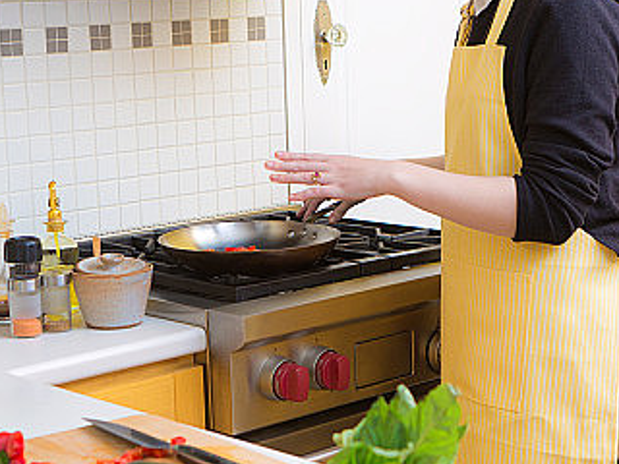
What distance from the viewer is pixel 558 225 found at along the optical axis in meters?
2.14

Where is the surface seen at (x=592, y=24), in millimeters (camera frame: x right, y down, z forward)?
(429, -316, 2135)

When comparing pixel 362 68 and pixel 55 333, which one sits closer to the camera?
pixel 55 333

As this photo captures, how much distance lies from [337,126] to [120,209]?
2.04ft

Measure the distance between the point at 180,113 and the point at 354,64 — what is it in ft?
1.65

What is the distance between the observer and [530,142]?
2151 millimetres

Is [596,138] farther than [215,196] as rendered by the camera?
No

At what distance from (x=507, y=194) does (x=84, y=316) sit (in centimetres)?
86

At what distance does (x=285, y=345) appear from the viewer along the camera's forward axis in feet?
8.35

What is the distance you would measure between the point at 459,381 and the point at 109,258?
2.26ft

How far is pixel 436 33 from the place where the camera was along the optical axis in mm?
3613

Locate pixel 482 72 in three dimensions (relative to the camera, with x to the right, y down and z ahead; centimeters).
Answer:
(28, -26, 229)

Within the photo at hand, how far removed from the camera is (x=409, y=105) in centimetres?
356

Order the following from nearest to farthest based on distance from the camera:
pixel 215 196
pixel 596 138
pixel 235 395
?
1. pixel 596 138
2. pixel 235 395
3. pixel 215 196

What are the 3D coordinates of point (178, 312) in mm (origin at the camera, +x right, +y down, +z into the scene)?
(-245, 150, 2590)

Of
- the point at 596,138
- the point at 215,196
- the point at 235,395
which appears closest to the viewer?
the point at 596,138

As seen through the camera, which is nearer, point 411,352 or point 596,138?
point 596,138

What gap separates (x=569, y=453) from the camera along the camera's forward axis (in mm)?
2275

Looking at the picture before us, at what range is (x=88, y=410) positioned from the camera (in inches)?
78.8

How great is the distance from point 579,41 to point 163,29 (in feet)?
4.06

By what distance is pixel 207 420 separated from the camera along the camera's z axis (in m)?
2.55

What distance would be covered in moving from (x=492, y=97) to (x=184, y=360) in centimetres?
74

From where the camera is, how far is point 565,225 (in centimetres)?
215
